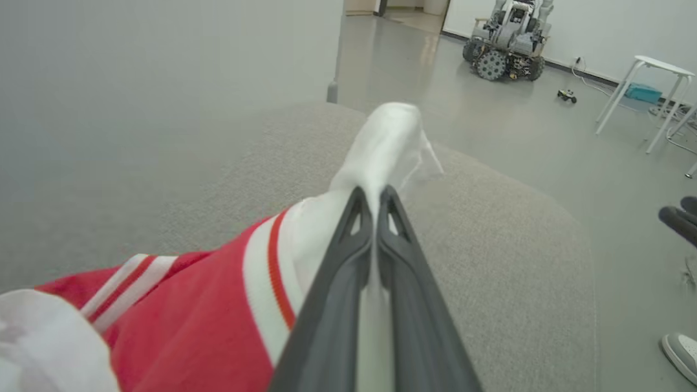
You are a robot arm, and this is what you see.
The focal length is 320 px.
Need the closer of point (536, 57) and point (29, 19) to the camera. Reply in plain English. Should be point (29, 19).
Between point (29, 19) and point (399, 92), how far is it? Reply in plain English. 179.0 cm
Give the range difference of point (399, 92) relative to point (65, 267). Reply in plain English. Looks like 175.6 cm.
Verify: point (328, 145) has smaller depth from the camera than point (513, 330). No
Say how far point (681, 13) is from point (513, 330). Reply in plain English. Estimated: 378.4 cm.
